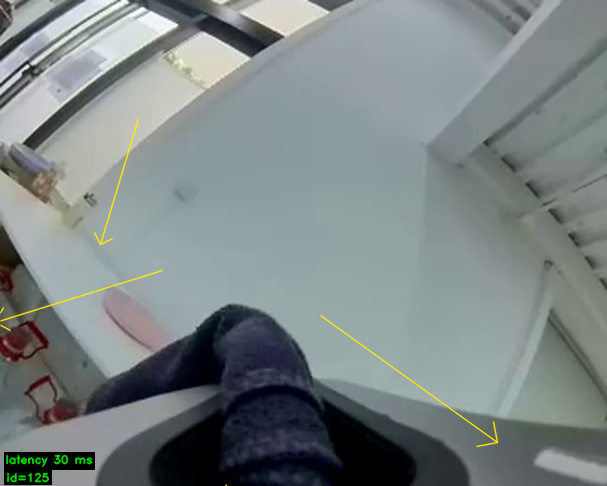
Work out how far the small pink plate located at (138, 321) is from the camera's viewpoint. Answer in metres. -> 0.69
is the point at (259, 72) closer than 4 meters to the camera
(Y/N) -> Y.
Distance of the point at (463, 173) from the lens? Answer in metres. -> 1.56
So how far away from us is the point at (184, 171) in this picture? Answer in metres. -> 1.27
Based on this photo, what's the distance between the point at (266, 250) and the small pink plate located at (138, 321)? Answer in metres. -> 0.65
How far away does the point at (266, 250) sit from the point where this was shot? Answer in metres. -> 1.23
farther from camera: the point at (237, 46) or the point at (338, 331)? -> point at (237, 46)
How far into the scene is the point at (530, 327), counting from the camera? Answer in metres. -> 1.40
